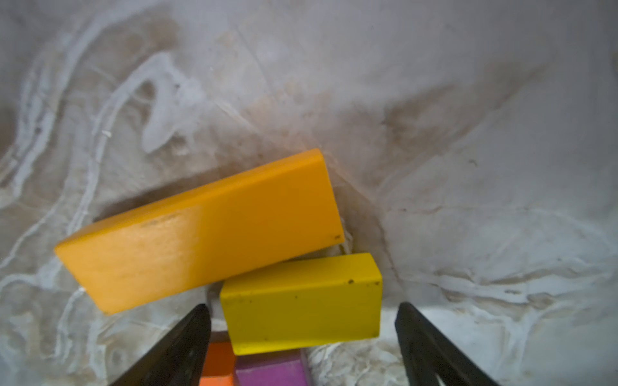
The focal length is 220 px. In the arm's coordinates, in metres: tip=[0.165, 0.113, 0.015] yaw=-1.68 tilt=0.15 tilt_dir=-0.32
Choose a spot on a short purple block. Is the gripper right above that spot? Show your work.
Short purple block: at (270, 371)
Where the gripper would land: (305, 314)
Error right in the picture ≈ -0.015 m
Error up in the picture ≈ -0.022 m
Picture right, in the arm's axes = (cos(yaw), sin(yaw)) = (cos(-1.68), sin(-1.68)) = (-0.109, -0.994)
Picture up, in the arm's axes = (-sin(yaw), cos(yaw)) = (0.994, -0.109)
Move = error right * picture right + error up * picture up = -0.015 * (-0.109, -0.994) + (-0.022) * (0.994, -0.109) = (-0.020, 0.017) m
New position = tip + move = (0.165, 0.113) + (-0.020, 0.017) = (0.145, 0.130) m
Length of the move = sqrt((-0.020)^2 + 0.017^2) = 0.026 m
Lined up (within 0.02 m)? 0.026 >= 0.02, so no
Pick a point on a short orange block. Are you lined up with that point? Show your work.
Short orange block: at (217, 363)
Where the gripper would land: (305, 314)
Error right in the picture ≈ -0.039 m
Error up in the picture ≈ -0.020 m
Picture right, in the arm's axes = (cos(yaw), sin(yaw)) = (cos(-1.68), sin(-1.68)) = (-0.109, -0.994)
Picture up, in the arm's axes = (-sin(yaw), cos(yaw)) = (0.994, -0.109)
Move = error right * picture right + error up * picture up = -0.039 * (-0.109, -0.994) + (-0.020) * (0.994, -0.109) = (-0.016, 0.041) m
New position = tip + move = (0.165, 0.113) + (-0.016, 0.041) = (0.149, 0.154) m
Length of the move = sqrt((-0.016)^2 + 0.041^2) = 0.044 m
Lined up (within 0.02 m)? 0.044 >= 0.02, so no
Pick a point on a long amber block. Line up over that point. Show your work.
Long amber block: at (200, 231)
Where the gripper would land: (305, 314)
Error right in the picture ≈ -0.034 m
Error up in the picture ≈ 0.046 m
Picture right, in the arm's axes = (cos(yaw), sin(yaw)) = (cos(-1.68), sin(-1.68)) = (-0.109, -0.994)
Picture up, in the arm's axes = (-sin(yaw), cos(yaw)) = (0.994, -0.109)
Move = error right * picture right + error up * picture up = -0.034 * (-0.109, -0.994) + 0.046 * (0.994, -0.109) = (0.049, 0.029) m
New position = tip + move = (0.165, 0.113) + (0.049, 0.029) = (0.214, 0.142) m
Length of the move = sqrt(0.049^2 + 0.029^2) = 0.057 m
Lined up to begin with (within 0.02 m)? 0.057 >= 0.02, so no
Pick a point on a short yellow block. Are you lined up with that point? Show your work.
Short yellow block: at (300, 304)
Where the gripper would land: (305, 314)
Error right in the picture ≈ -0.002 m
Error up in the picture ≈ 0.013 m
Picture right, in the arm's axes = (cos(yaw), sin(yaw)) = (cos(-1.68), sin(-1.68)) = (-0.109, -0.994)
Picture up, in the arm's axes = (-sin(yaw), cos(yaw)) = (0.994, -0.109)
Move = error right * picture right + error up * picture up = -0.002 * (-0.109, -0.994) + 0.013 * (0.994, -0.109) = (0.013, 0.001) m
New position = tip + move = (0.165, 0.113) + (0.013, 0.001) = (0.178, 0.114) m
Length of the move = sqrt(0.013^2 + 0.001^2) = 0.013 m
Lined up (within 0.02 m)? 0.013 < 0.02, so yes
